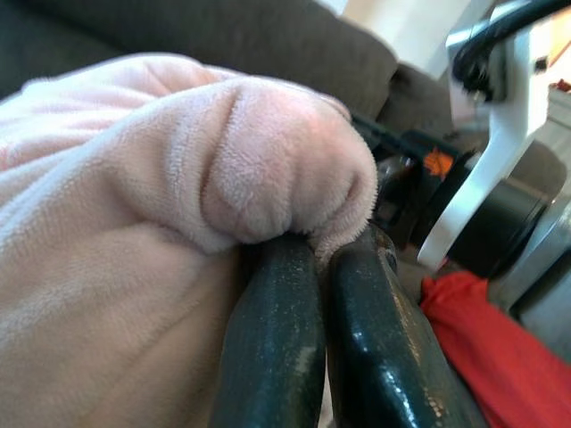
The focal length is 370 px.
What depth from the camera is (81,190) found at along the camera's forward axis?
0.213 feet

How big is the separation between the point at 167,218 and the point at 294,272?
0.090 feet

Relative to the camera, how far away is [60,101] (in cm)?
12.0

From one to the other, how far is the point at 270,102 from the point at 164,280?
0.134 feet

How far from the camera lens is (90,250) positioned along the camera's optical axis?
66mm

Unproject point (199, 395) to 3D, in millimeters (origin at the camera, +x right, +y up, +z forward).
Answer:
(-19, -39, 75)

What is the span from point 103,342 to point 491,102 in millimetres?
128

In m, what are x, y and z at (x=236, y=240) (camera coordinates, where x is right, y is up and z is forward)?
(-0.011, -0.006, 0.078)

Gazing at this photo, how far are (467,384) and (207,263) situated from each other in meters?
0.84

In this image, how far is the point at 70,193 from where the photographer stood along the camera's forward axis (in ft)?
0.21

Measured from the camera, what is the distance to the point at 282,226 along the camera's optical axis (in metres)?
0.07

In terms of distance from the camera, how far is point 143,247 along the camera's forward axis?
70 mm

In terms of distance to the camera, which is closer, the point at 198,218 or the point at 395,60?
the point at 198,218

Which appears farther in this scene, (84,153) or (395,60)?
(395,60)

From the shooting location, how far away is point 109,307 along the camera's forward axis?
66mm

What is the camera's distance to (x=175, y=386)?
72mm

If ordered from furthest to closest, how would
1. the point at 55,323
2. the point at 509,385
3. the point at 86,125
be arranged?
1. the point at 509,385
2. the point at 86,125
3. the point at 55,323

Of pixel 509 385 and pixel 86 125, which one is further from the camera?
pixel 509 385

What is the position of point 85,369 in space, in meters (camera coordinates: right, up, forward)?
(-0.036, -0.028, 0.063)

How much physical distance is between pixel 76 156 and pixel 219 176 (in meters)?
0.03

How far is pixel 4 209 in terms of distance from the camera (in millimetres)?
68

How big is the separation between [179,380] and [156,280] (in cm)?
2.1

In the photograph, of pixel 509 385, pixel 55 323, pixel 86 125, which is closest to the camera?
pixel 55 323
